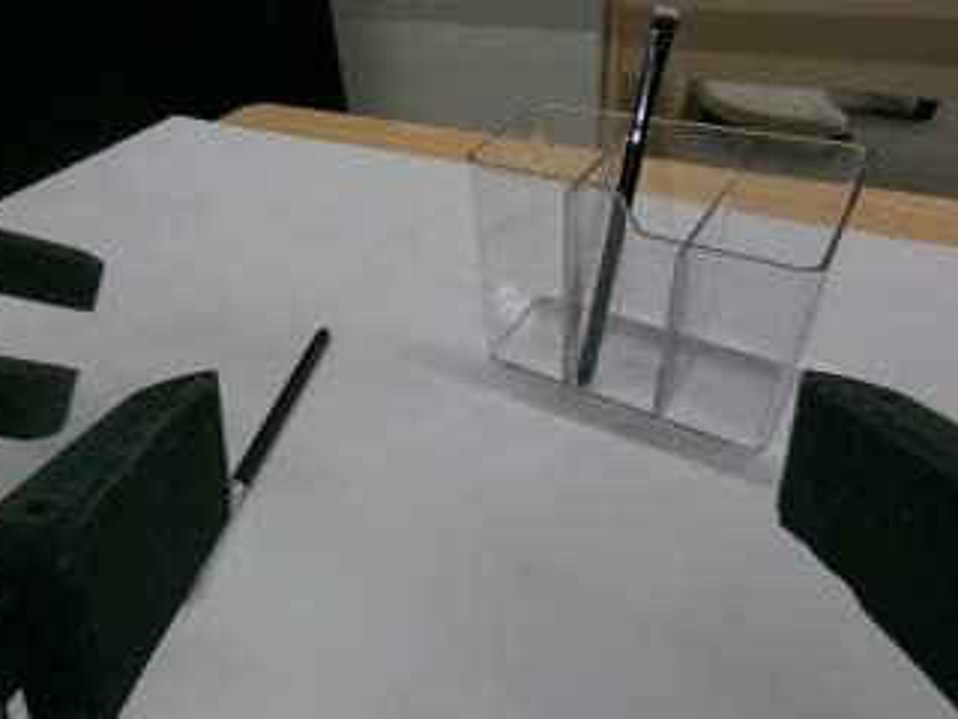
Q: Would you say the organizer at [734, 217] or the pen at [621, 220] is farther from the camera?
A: The organizer.
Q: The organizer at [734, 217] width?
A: 12.6 cm.
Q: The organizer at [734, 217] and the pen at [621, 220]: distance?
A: 6.4 cm.
